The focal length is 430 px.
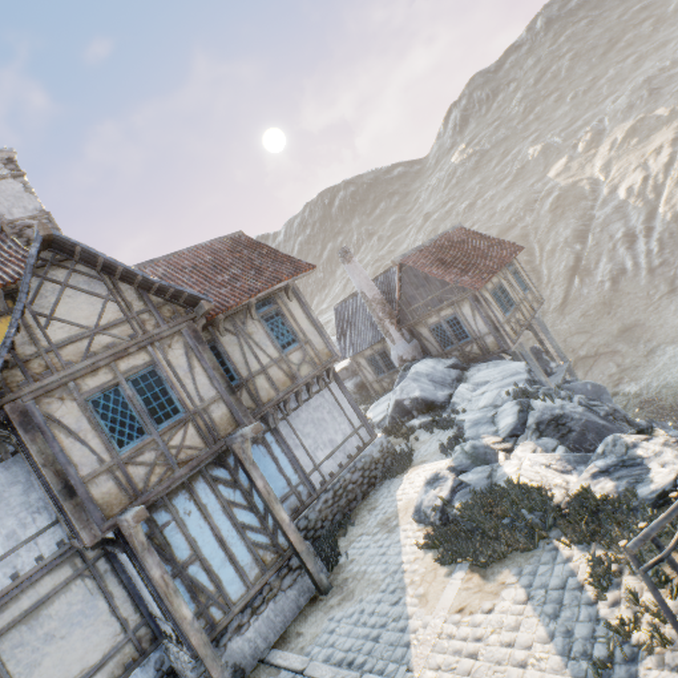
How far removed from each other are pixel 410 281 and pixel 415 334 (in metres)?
2.80

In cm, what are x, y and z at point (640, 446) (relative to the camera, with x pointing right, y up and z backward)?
(512, -181, -762)

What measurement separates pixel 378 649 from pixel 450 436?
6693mm

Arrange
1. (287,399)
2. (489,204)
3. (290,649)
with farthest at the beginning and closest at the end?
(489,204) → (287,399) → (290,649)

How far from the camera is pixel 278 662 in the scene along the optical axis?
847 cm

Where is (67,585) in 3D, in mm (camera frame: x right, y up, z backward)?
(-5883, -5306, -9172)

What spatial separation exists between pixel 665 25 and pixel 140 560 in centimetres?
10344

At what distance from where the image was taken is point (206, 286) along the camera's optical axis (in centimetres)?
1288

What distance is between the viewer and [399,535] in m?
10.3

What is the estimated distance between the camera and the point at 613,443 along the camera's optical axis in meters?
8.15

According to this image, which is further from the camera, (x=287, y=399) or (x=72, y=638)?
(x=287, y=399)

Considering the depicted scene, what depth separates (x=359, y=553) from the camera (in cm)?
1057

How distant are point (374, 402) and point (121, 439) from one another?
55.7ft

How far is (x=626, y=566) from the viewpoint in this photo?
19.6 feet

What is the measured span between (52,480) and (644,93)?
242 feet

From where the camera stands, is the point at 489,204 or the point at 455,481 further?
the point at 489,204

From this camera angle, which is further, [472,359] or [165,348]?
[472,359]

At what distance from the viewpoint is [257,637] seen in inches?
358

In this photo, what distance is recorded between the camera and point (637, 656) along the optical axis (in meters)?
5.11

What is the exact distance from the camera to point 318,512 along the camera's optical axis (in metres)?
12.4

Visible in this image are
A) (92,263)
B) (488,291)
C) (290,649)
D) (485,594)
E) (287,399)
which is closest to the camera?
(485,594)

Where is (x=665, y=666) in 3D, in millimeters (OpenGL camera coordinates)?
(3448, -3462, -4863)

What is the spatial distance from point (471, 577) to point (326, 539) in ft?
16.4
